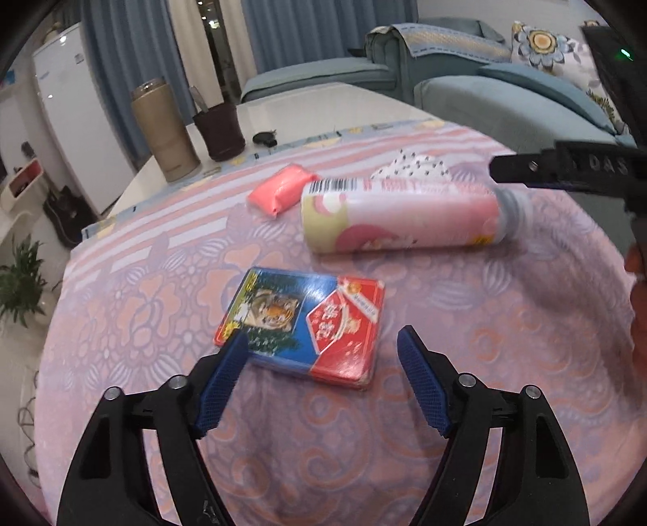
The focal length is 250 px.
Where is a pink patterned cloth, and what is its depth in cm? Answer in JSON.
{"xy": [505, 344], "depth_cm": 11.4}
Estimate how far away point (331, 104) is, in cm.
50.2
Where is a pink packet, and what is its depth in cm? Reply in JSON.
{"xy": [280, 189], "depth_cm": 21.6}
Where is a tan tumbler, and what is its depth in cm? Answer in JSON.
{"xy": [163, 129], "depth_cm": 28.1}
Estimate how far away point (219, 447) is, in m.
0.103
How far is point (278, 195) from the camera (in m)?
0.214
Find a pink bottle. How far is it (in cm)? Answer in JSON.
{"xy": [400, 216], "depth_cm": 14.2}
